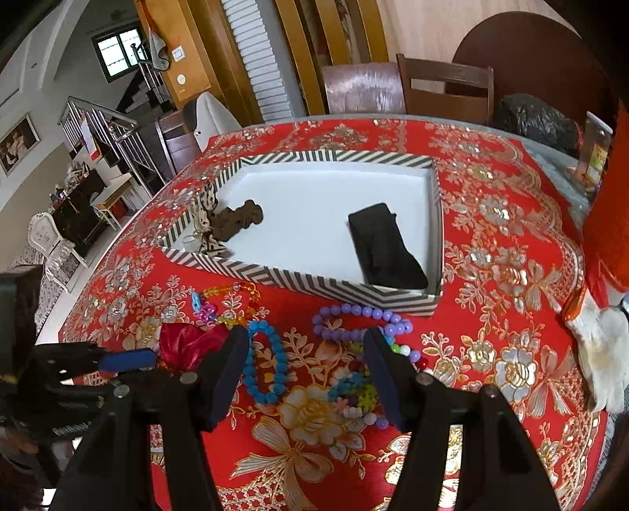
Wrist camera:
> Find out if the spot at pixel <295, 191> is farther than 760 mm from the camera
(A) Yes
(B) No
B
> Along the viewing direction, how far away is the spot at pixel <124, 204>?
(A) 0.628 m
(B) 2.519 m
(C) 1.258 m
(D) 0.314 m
B
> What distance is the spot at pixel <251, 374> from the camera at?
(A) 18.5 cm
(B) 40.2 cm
A
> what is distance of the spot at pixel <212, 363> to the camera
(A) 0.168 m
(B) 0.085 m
B
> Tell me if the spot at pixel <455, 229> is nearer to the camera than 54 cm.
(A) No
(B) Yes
B
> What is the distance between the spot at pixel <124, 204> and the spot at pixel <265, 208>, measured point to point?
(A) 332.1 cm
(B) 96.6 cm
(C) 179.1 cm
A
